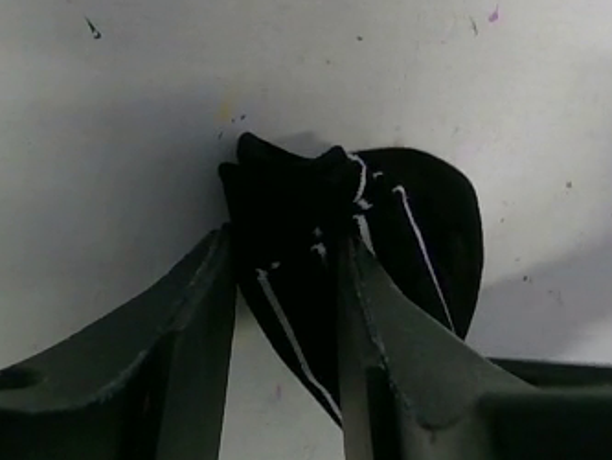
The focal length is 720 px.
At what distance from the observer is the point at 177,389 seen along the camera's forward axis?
0.294 feet

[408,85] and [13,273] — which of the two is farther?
[408,85]

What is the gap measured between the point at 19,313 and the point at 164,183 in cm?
3.7

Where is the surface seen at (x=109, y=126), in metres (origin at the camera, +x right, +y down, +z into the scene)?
(-0.037, -0.020, 0.135)

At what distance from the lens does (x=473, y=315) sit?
21.8 cm

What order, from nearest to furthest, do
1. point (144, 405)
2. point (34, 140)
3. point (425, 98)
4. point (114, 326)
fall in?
point (144, 405)
point (114, 326)
point (34, 140)
point (425, 98)

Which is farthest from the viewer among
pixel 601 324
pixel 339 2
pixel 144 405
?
pixel 601 324

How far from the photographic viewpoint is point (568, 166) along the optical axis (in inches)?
8.44

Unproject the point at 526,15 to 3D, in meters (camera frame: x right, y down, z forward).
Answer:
(0.057, -0.055, 0.181)

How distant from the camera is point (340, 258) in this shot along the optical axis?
0.458 feet

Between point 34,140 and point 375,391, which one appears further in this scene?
point 34,140

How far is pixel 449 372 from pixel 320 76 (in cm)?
9.1

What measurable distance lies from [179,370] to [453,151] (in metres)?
0.117

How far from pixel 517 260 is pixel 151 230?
4.68 inches

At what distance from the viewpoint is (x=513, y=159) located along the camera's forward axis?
200mm

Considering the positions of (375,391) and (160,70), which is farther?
(160,70)

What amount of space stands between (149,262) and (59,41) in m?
0.050

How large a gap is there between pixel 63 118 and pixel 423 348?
0.261 ft

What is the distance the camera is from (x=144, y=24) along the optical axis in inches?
5.14

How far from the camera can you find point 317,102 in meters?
0.158

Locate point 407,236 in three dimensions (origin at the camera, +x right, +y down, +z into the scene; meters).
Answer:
(0.023, 0.001, 0.167)

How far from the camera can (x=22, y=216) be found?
0.134 meters

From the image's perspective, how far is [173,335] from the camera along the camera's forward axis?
0.092 m
